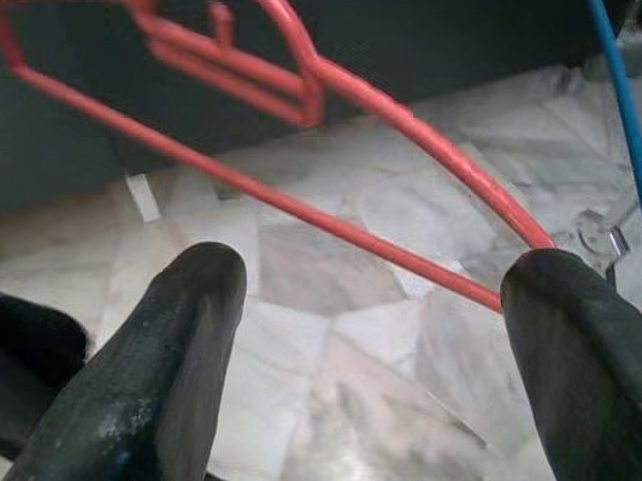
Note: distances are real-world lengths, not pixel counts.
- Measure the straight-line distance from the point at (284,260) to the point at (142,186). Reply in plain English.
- Around 13.0 inches.
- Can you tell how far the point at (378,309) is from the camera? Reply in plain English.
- About 37.1 inches from the camera.
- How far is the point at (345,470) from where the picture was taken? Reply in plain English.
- 29.6 inches, roughly.
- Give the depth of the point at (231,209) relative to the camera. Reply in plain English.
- I'd estimate 44.2 inches.
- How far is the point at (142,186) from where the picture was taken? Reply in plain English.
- It's 39.5 inches away.
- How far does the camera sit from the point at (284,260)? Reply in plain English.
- It's 40.5 inches away.
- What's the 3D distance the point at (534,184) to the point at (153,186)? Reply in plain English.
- I'd say 36.4 inches.
